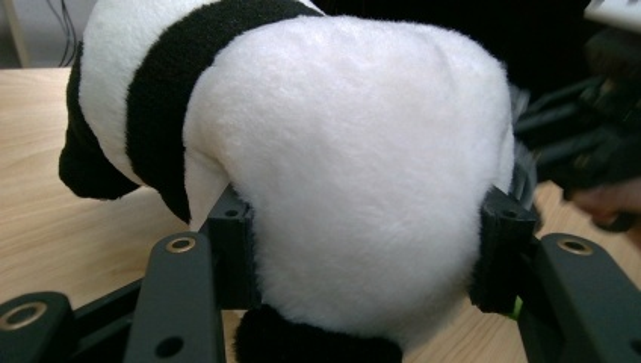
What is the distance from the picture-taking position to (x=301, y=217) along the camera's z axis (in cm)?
7.5

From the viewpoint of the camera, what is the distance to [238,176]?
0.08 meters

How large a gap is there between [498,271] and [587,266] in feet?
0.06

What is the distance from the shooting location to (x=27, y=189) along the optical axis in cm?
21.7

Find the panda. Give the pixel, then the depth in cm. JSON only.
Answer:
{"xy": [356, 188], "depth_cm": 7.3}

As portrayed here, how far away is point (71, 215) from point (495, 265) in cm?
24.6

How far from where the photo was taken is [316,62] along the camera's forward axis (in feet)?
0.25

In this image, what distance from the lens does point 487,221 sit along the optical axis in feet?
0.25

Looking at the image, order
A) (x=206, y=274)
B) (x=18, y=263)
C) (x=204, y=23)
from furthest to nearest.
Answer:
1. (x=18, y=263)
2. (x=204, y=23)
3. (x=206, y=274)

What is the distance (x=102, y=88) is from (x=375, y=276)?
0.325ft

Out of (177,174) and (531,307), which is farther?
(177,174)

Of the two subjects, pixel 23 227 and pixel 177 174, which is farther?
pixel 23 227

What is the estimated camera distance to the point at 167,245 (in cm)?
7.1

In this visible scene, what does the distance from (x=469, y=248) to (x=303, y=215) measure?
41mm

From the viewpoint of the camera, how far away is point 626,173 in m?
0.17

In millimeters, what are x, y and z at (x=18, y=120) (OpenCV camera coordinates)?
(-239, -49, 258)

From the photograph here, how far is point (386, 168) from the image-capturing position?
0.07 meters

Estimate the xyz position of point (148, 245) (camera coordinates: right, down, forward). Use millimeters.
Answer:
(-113, 42, 215)
